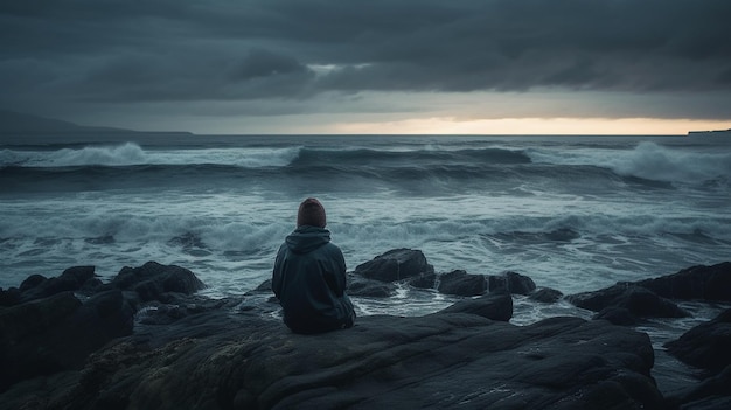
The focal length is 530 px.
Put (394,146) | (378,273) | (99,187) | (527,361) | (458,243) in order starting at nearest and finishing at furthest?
1. (527,361)
2. (378,273)
3. (458,243)
4. (99,187)
5. (394,146)

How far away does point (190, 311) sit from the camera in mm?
10594

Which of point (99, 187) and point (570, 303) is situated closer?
point (570, 303)

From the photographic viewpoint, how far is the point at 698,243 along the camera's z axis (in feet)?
60.0

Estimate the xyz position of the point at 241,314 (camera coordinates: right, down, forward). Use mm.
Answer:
(-2191, 1934, 9289)

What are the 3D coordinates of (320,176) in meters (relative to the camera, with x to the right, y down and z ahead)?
(-3.15, -1.97, 37.00)

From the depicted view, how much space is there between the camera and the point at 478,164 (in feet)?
142

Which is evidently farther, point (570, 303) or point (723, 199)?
point (723, 199)

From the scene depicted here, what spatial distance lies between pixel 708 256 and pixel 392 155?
35.7 m

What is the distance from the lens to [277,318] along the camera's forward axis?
10203mm

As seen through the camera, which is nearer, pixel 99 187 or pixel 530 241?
pixel 530 241

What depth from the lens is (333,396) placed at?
4.19 metres

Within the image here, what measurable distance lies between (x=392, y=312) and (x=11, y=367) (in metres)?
6.64

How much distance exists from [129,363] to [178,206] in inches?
759

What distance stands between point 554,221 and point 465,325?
16463 mm

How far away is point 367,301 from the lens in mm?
11922

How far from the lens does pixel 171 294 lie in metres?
11.9

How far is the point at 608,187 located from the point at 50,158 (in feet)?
144

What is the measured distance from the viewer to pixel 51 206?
2412 cm

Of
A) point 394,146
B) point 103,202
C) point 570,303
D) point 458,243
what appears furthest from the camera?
point 394,146

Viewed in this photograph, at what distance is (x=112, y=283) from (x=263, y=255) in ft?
17.3

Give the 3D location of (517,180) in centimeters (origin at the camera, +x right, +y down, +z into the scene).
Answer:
(1085, -175, 3753)

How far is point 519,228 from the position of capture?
20.3 m
